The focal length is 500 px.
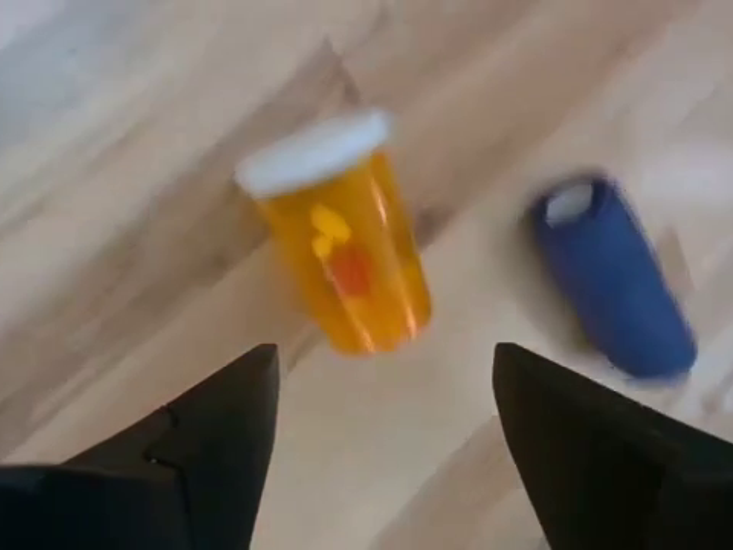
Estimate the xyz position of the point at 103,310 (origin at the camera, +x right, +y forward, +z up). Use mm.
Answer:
(-85, 155, -12)

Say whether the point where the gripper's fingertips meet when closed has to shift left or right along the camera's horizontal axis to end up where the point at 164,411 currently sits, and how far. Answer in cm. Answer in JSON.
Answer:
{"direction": "left", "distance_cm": 3.6}

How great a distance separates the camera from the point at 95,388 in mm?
158

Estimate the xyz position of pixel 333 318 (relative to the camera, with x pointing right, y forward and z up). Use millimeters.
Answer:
(-11, 162, -14)

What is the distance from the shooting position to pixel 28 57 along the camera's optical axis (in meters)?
0.134

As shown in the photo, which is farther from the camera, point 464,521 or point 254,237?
point 464,521

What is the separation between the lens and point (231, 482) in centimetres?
7.3

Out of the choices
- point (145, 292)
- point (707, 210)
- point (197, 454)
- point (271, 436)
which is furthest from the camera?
point (707, 210)

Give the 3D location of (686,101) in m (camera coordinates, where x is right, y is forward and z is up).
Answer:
(0.168, 0.264, 0.091)

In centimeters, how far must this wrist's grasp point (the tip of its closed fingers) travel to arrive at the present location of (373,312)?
5.1

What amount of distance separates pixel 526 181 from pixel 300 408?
14.0 cm

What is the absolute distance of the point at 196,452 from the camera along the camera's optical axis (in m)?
0.060

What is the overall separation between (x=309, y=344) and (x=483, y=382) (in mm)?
93

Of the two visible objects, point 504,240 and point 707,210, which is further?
point 707,210

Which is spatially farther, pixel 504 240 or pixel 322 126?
pixel 504 240

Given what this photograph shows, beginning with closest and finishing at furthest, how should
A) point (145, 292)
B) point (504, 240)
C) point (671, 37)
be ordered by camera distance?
1. point (145, 292)
2. point (504, 240)
3. point (671, 37)

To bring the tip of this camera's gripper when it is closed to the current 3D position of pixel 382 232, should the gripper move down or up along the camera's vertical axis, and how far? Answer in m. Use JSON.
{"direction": "up", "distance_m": 0.033}

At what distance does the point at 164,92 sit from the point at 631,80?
0.215m

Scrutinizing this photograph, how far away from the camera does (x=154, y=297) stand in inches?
6.35

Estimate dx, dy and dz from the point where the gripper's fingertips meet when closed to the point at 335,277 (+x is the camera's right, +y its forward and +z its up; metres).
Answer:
(-0.016, 0.045, 0.019)

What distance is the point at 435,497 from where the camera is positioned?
236 mm

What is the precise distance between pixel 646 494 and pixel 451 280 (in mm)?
156

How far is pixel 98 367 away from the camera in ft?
0.516

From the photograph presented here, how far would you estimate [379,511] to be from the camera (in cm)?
22.2

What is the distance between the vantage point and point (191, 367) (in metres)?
0.171

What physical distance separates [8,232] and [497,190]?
181mm

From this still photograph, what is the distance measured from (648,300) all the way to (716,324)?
0.482 ft
